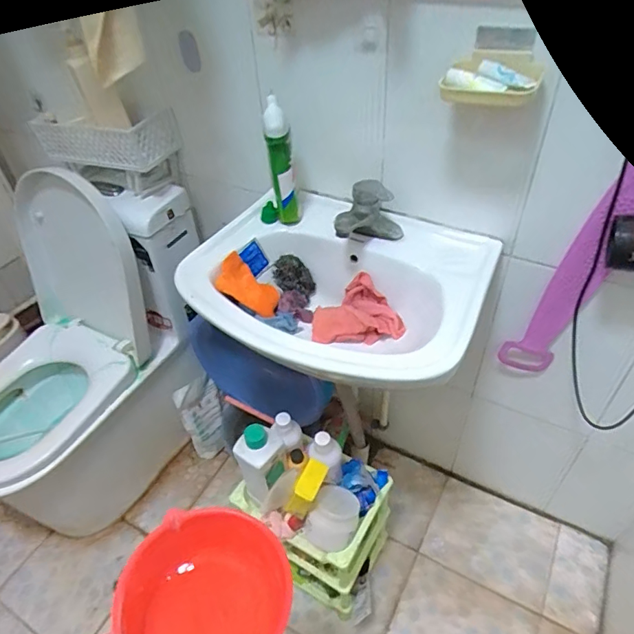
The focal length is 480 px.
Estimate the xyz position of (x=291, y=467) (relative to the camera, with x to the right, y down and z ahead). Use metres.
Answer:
(-0.052, 0.304, 0.981)

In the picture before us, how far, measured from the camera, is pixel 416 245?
87.7cm

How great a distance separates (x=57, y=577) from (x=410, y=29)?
1.455 metres

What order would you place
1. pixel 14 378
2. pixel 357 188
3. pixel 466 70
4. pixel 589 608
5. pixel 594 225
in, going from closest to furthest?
pixel 466 70, pixel 594 225, pixel 357 188, pixel 589 608, pixel 14 378

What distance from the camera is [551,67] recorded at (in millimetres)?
644

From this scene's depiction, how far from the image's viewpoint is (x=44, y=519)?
124.9 cm

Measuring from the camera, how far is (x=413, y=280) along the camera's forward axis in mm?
847

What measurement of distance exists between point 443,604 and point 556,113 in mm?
1080

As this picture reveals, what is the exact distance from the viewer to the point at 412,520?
128.0 cm

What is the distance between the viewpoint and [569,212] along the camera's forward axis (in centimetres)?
80.9

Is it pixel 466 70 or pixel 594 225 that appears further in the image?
pixel 594 225

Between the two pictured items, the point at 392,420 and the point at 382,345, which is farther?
the point at 392,420

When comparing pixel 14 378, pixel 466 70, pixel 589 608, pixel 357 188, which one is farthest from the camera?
pixel 14 378

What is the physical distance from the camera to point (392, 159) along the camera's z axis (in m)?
0.866

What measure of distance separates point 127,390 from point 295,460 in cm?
46.4

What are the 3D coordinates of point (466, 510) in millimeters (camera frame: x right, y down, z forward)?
(405, 524, 1313)

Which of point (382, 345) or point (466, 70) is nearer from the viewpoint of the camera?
point (466, 70)

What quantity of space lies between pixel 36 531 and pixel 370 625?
900 mm

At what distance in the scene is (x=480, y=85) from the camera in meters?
0.643

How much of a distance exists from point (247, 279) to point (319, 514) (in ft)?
1.488

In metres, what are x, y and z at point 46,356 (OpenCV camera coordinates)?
(-0.703, 0.103, 1.258)

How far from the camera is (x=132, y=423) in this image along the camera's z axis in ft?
4.176

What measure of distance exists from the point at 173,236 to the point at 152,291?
0.507 ft
